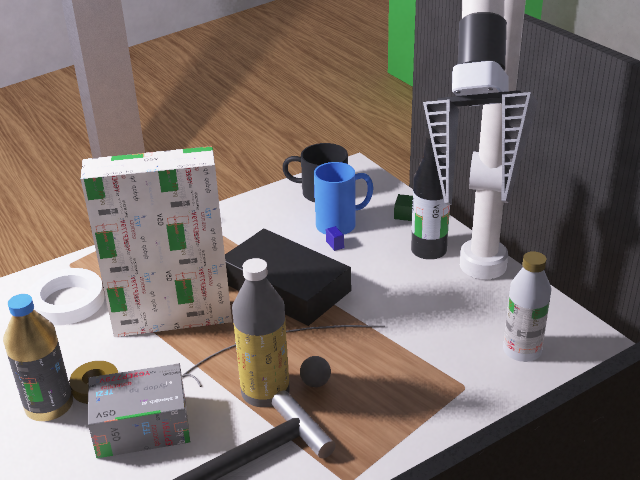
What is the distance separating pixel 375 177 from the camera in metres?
1.680

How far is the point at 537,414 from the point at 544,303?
34.3cm

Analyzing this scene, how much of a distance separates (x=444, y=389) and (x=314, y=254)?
0.315 meters

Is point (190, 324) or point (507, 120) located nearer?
point (507, 120)

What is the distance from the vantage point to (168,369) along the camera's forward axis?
3.835ft

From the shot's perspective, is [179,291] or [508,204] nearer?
[179,291]

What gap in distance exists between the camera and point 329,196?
1479 mm

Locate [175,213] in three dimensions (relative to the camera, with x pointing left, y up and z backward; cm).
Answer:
(19.8, 3.6, -121.6)

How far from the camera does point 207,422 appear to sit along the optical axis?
117.4 cm

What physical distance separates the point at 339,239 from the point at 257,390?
1.244ft

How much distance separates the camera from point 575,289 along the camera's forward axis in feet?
5.116

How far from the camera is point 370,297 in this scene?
138.2 cm

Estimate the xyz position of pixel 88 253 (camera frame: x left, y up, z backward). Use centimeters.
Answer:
(39.2, -2.3, -150.0)

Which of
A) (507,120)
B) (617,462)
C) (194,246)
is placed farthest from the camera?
(194,246)

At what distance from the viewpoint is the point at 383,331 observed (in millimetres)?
1315

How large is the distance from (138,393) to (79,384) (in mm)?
124

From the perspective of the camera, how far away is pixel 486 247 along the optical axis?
1.390 metres

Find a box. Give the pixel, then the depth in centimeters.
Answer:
[158,239], 123.5 centimeters
